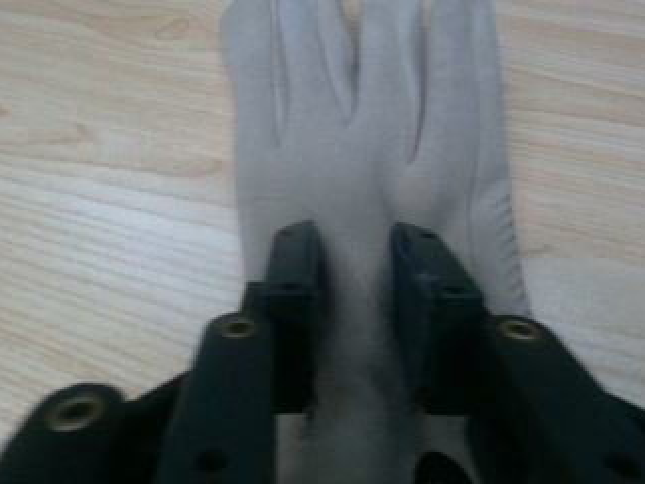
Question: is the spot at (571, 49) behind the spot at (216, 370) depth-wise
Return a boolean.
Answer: True

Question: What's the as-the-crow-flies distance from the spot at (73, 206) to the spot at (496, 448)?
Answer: 126 mm

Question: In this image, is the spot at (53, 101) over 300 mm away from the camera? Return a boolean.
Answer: False

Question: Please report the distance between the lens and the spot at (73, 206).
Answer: 129 mm

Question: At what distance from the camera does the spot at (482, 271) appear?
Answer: 100 mm

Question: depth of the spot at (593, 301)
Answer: 114 mm

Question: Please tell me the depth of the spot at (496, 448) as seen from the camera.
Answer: 64 mm

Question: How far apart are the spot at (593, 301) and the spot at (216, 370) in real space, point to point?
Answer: 100 mm

